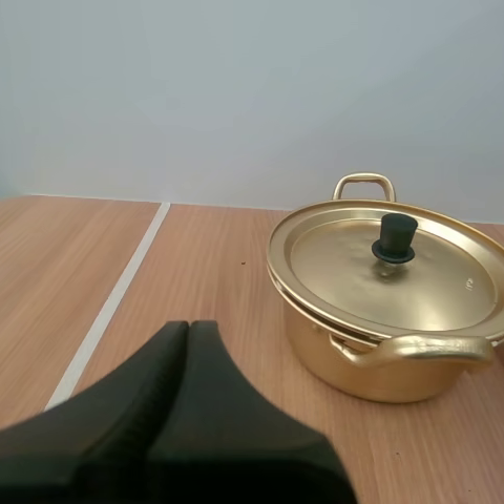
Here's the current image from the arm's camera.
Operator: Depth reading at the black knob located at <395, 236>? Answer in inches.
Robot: 10.4
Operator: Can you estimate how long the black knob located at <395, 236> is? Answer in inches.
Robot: 1.3
